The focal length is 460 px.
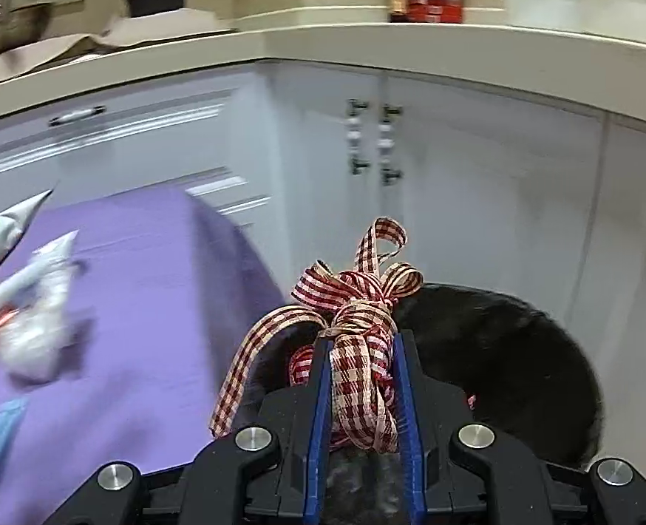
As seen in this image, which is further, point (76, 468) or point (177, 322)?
point (177, 322)

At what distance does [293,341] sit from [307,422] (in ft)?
0.14

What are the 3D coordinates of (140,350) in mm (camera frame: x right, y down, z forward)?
(-117, 57, 271)

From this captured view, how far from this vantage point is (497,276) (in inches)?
20.58

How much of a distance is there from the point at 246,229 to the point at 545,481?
1016mm

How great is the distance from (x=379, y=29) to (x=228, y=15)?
101.3cm

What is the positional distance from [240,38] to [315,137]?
10.63 inches

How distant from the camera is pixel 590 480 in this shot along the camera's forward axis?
63mm

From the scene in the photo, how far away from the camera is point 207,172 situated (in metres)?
0.94

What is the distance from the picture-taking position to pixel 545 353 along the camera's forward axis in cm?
36.3

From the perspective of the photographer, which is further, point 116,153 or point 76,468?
point 116,153

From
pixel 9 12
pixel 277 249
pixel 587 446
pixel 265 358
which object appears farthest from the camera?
pixel 277 249

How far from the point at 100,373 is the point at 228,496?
225mm

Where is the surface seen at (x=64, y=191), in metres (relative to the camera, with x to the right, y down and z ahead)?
(-0.521, -0.135, 0.798)

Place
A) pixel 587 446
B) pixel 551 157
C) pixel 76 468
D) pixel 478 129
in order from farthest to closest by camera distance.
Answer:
pixel 478 129, pixel 551 157, pixel 587 446, pixel 76 468

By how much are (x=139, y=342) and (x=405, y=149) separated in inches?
17.80

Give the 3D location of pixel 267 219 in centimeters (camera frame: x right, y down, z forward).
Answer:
(-13.0, -10.1, 106.6)

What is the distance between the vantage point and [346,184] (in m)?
0.78

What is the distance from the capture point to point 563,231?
415 millimetres

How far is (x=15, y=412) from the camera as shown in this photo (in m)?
0.21

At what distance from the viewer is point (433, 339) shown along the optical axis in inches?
17.33

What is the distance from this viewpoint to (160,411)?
0.23 metres

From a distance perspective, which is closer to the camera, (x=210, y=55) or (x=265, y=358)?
(x=265, y=358)
